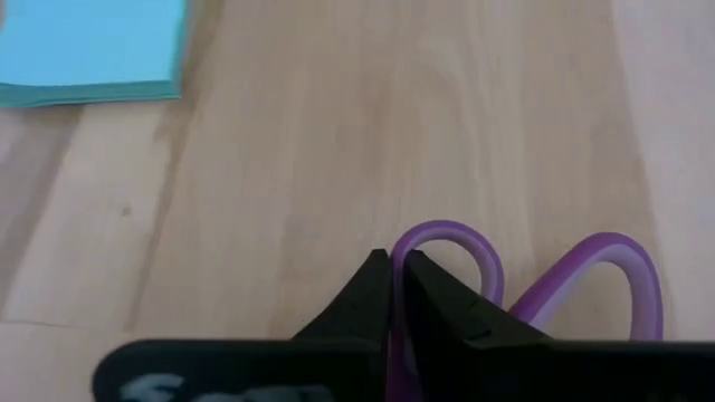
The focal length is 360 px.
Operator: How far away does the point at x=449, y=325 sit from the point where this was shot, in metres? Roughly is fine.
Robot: Approx. 0.06 metres
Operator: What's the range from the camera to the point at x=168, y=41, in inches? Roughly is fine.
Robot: Approx. 6 inches
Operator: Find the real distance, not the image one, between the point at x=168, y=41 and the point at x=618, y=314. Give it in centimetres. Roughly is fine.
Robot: Approx. 20 centimetres
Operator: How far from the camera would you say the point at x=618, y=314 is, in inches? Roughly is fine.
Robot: Approx. 5 inches
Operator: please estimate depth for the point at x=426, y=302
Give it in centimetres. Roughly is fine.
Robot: Approx. 8 centimetres
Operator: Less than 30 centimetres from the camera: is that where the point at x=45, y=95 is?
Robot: Yep
